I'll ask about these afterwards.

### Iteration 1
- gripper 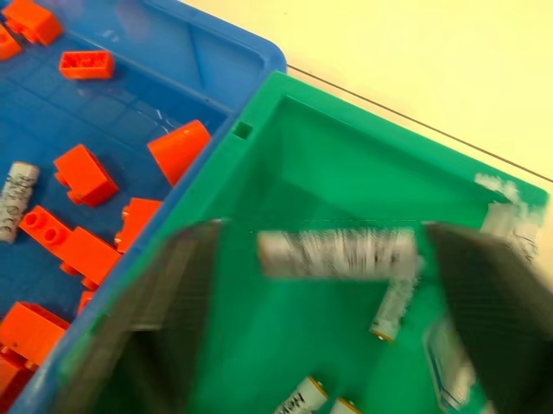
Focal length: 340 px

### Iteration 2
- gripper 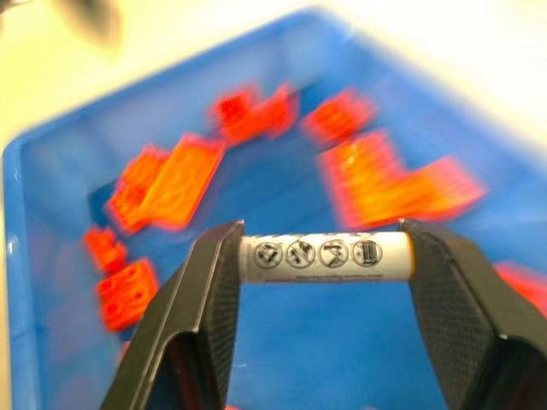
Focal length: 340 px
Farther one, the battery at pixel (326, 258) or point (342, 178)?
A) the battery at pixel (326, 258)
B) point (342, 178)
B) point (342, 178)
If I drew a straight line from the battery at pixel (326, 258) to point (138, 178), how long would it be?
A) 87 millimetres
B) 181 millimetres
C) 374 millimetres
B) 181 millimetres
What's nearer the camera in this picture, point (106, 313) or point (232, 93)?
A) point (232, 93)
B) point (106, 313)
B) point (106, 313)
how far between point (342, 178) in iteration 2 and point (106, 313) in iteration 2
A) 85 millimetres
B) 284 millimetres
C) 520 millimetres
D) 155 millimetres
D) 155 millimetres
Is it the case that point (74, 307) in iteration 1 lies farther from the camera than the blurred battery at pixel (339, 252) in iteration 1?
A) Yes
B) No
A) Yes
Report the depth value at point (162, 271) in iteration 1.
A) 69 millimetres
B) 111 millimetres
A) 69 millimetres
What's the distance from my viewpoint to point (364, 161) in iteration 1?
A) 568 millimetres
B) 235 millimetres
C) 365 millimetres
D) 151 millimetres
D) 151 millimetres
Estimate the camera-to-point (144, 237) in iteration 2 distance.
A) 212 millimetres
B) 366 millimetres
A) 212 millimetres
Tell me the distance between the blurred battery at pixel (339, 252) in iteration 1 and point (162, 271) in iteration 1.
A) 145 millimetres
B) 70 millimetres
B) 70 millimetres
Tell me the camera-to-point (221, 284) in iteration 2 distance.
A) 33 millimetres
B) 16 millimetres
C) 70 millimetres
C) 70 millimetres
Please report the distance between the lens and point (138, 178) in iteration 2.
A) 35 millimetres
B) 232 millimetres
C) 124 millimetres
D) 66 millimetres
B) 232 millimetres
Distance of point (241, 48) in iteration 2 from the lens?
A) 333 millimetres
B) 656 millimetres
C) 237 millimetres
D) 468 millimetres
C) 237 millimetres
